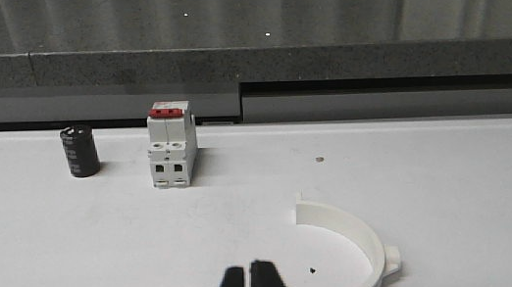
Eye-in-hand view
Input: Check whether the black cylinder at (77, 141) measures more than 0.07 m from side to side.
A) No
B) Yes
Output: A
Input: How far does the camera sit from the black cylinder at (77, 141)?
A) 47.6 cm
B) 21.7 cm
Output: A
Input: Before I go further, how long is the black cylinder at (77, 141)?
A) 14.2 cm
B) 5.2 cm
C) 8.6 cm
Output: B
